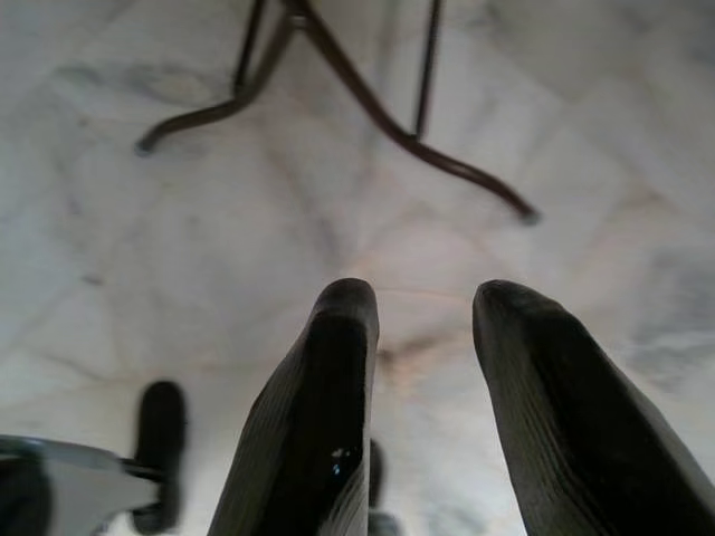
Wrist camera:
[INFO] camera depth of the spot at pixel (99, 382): 638 millimetres
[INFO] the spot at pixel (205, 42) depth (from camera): 848 millimetres
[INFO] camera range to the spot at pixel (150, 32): 858 millimetres
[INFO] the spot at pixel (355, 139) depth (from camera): 761 millimetres
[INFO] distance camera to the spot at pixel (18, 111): 832 millimetres
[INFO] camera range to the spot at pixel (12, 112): 832 millimetres
